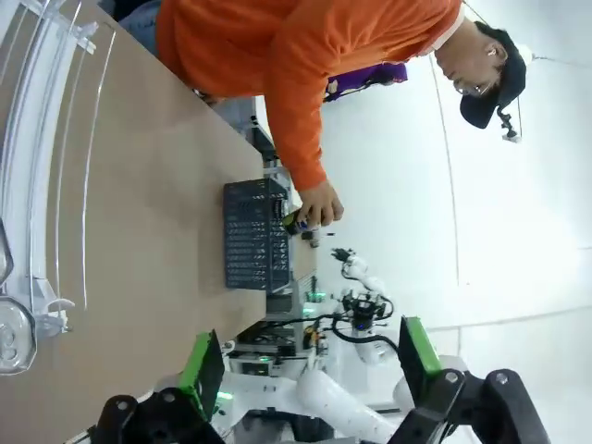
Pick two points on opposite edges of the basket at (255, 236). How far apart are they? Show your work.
Actual span ≈ 27.7 cm
Edges: (254, 181), (257, 289)
Apparent span = √((257 - 254)² + (289 - 181)²) = 108 px
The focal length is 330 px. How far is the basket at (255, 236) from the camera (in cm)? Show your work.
Depth = focal length × actual span / apparent span = 330 × 27.7 / 108 = 84.6 cm
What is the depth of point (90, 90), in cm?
36.6
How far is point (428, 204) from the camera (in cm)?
416.2
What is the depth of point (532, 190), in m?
3.867
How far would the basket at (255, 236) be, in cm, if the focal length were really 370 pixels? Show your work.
Depth = focal length × actual span / apparent span = 370 × 27.7 / 108 = 94.9 cm
